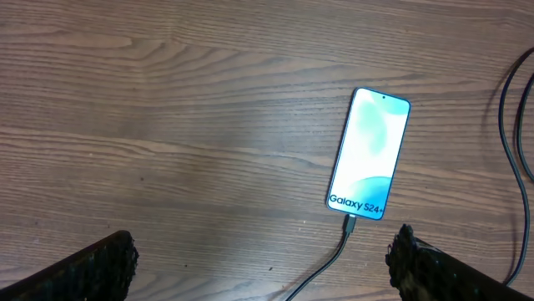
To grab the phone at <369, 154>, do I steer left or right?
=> I'm going with right.
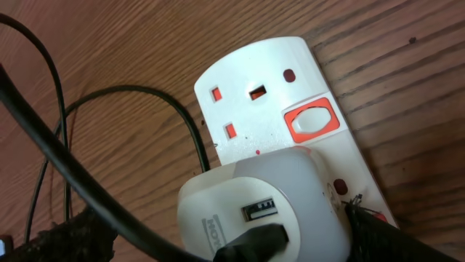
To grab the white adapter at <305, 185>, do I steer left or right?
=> I'm going with right.
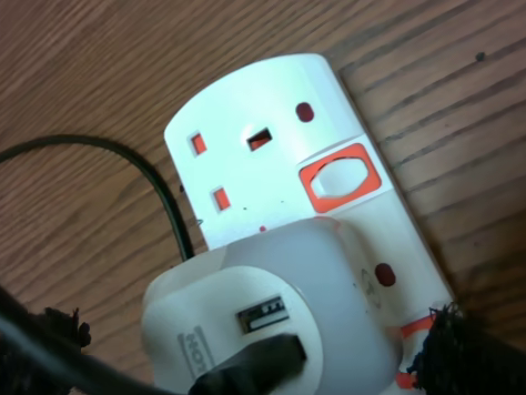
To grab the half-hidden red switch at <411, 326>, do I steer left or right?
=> I'm going with right.
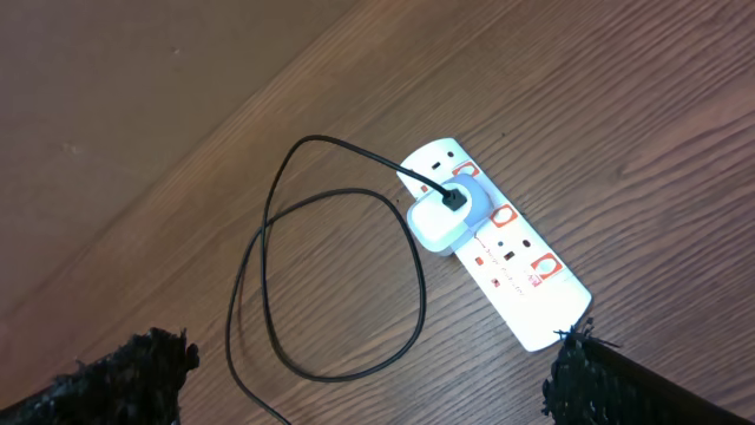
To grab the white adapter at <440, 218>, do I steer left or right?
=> I'm going with right.
